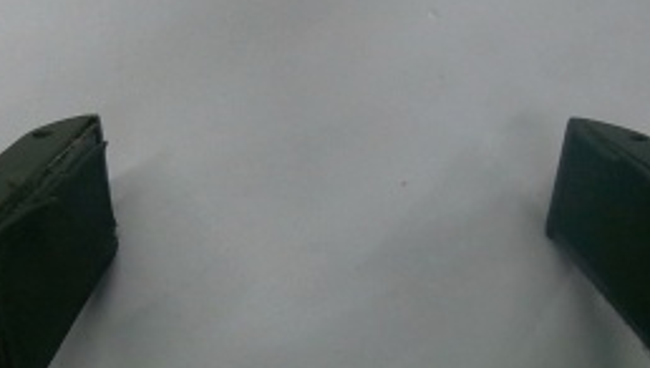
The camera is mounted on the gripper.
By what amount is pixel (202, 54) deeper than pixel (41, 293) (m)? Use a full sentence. Relative to pixel (41, 293), pixel (202, 54) is further back by 0.045 m.
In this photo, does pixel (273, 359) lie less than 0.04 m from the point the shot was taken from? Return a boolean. False
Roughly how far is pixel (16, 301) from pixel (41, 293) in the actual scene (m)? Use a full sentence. The distance of pixel (16, 301) from pixel (41, 293) is about 0.005 m.
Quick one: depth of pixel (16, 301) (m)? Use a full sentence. In camera coordinates, pixel (16, 301) has a depth of 0.065 m.
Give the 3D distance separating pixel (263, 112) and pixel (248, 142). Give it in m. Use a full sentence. distance from pixel (263, 112) to pixel (248, 142) is roughly 0.008 m
